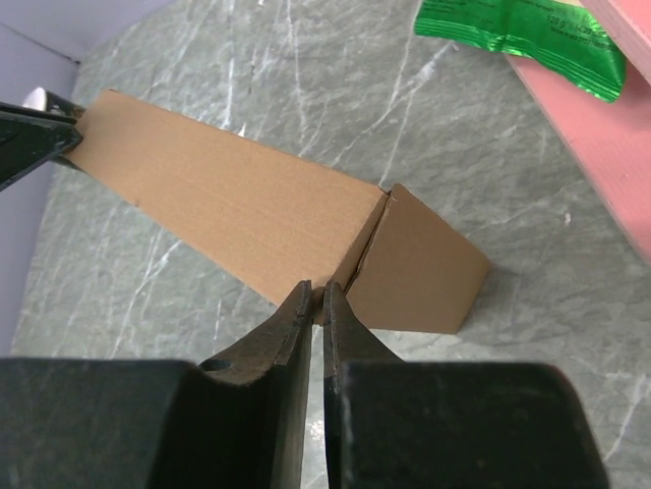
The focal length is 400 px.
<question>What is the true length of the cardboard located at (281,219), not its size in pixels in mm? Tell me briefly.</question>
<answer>close to 312 mm</answer>
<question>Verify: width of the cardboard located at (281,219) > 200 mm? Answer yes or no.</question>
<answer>no</answer>
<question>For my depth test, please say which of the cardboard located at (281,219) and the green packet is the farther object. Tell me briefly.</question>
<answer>I'd go with the green packet.</answer>
